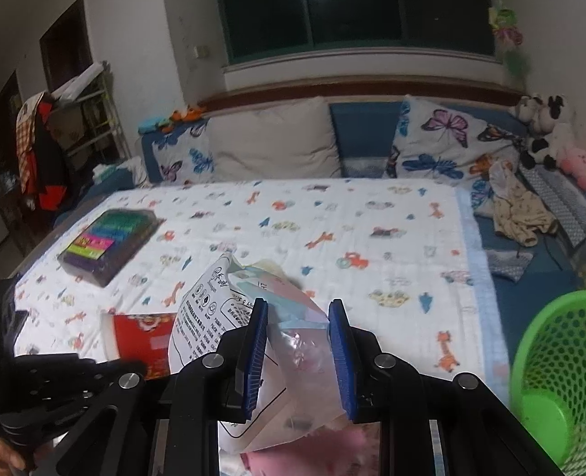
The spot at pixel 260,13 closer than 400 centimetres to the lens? yes
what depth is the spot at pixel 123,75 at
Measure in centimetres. approximately 142.0 centimetres
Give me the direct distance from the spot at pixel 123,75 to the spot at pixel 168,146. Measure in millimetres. approximately 761 millimetres
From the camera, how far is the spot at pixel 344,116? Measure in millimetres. approximately 1180 millimetres
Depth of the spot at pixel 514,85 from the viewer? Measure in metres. approximately 1.153 metres
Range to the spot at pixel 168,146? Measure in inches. approximately 55.2 inches
